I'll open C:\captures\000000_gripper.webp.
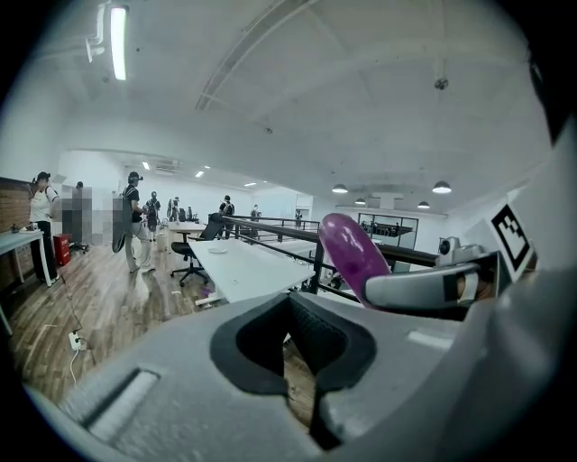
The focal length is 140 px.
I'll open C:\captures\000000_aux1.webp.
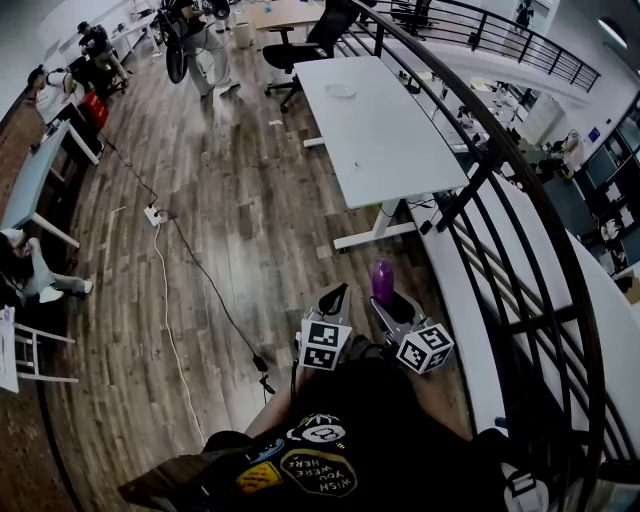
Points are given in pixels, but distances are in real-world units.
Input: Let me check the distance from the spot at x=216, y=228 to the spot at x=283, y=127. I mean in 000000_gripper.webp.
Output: 3.18 m.
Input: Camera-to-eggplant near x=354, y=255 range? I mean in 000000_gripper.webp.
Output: 0.12 m.
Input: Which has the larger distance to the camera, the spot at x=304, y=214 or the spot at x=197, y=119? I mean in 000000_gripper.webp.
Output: The spot at x=304, y=214.
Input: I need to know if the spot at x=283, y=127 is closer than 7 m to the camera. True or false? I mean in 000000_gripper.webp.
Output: True.
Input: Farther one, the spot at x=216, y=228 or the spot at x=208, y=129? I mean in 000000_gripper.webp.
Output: The spot at x=208, y=129.
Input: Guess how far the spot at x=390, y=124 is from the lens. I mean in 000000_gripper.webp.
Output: 2.33 m.
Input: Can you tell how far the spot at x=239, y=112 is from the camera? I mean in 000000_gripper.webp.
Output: 2.72 m.
